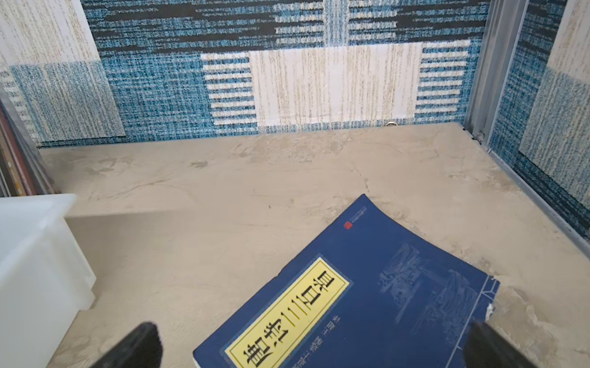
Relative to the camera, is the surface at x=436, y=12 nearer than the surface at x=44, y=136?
Yes.
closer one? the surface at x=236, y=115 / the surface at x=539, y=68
The surface at x=539, y=68.
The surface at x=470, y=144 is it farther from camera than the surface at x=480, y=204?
Yes.
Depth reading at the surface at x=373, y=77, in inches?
18.3 in.
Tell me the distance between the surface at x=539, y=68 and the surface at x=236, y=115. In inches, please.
16.6 in.
